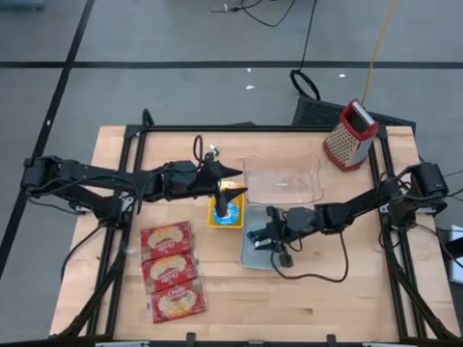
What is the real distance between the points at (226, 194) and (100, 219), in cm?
39.9
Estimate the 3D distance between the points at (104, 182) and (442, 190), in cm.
75.2
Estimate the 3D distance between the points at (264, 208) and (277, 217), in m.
0.046
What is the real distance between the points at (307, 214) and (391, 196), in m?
0.199
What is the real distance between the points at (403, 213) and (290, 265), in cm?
34.9
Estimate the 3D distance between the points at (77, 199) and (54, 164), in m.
0.111
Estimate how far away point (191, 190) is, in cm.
78.7
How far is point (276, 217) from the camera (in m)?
0.909
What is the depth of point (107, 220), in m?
0.912
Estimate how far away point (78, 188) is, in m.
0.802
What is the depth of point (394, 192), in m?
0.684
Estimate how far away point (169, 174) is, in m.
0.705
